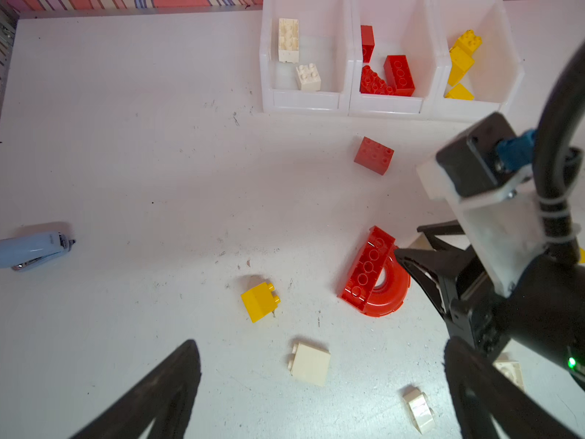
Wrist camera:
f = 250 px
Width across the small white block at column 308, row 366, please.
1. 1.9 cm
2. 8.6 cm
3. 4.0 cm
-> 3.
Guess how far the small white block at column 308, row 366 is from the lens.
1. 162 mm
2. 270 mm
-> 2.
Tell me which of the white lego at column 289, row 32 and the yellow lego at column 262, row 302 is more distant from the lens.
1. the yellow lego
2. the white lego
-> 2.
